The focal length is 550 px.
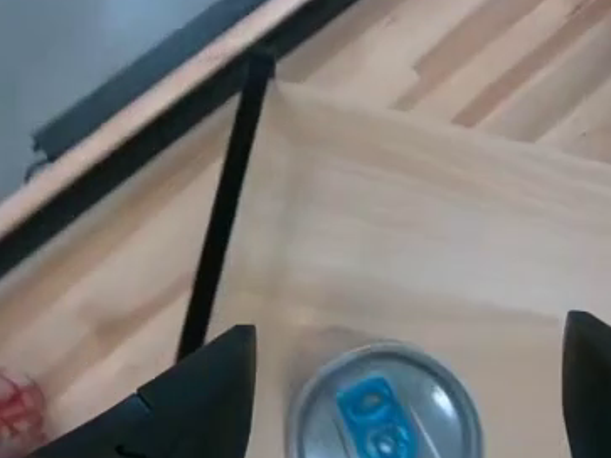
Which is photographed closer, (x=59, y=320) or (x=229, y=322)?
(x=229, y=322)

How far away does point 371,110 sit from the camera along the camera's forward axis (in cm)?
29.3

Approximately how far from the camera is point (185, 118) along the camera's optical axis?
42.9 centimetres

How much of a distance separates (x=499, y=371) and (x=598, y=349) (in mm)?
206

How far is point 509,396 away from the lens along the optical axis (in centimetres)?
27.3

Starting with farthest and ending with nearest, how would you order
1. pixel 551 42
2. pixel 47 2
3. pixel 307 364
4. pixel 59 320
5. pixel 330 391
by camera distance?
pixel 47 2 → pixel 551 42 → pixel 59 320 → pixel 307 364 → pixel 330 391

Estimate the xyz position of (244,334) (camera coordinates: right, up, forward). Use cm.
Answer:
(-1.1, -1.9, 9.9)

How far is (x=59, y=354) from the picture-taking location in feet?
1.335

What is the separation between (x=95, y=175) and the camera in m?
0.419

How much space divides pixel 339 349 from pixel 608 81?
1.166 ft

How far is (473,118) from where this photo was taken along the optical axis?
17.65 inches

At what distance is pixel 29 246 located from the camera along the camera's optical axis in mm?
412

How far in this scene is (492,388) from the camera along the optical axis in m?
0.273

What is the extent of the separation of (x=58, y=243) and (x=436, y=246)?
0.292 metres

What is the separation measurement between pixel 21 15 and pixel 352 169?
134.4 cm

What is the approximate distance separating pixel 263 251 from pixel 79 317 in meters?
0.208

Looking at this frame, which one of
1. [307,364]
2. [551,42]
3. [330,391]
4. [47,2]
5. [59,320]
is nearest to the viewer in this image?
[330,391]

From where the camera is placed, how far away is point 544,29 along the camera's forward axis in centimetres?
46.2

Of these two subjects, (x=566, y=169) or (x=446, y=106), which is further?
(x=446, y=106)

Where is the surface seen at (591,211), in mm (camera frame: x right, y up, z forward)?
(154, 10, 289)

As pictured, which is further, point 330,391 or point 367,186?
point 367,186

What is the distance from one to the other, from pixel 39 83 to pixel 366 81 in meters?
1.114

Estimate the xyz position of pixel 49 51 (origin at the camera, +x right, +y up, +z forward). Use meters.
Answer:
(-0.604, 0.419, 1.320)
